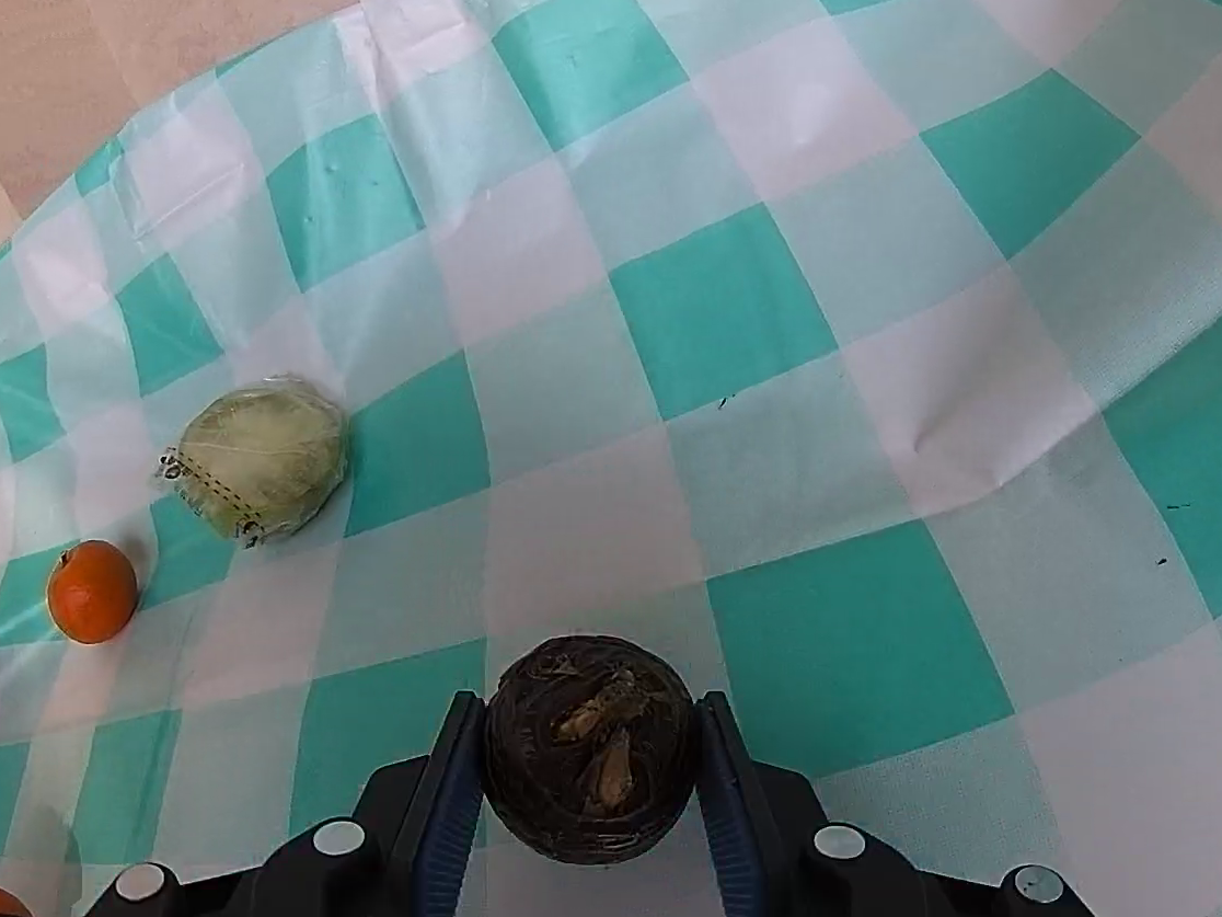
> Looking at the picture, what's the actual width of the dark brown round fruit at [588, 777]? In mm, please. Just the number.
33
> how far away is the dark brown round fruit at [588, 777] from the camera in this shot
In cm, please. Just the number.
10.3
